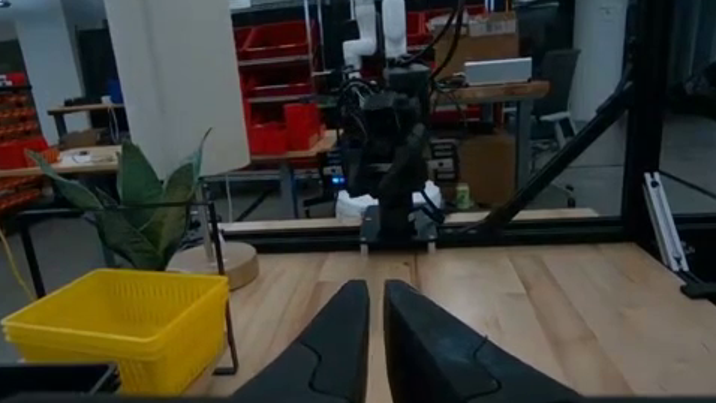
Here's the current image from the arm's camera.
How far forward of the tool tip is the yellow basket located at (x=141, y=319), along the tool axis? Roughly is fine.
33 cm.

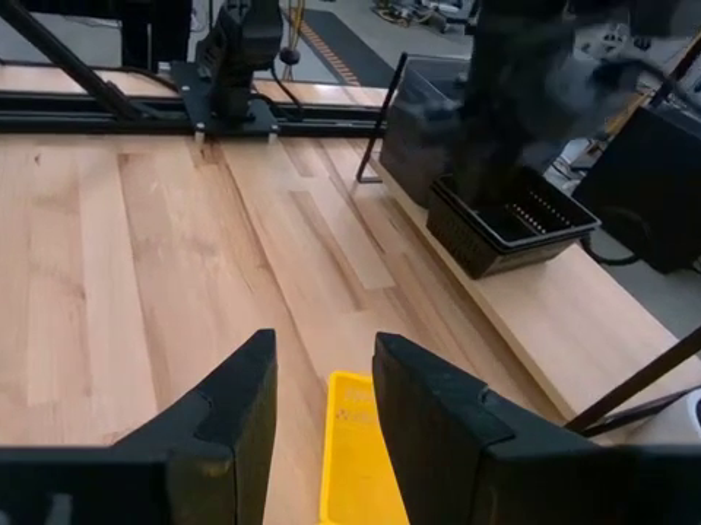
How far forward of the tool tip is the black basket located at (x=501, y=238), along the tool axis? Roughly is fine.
35 cm.

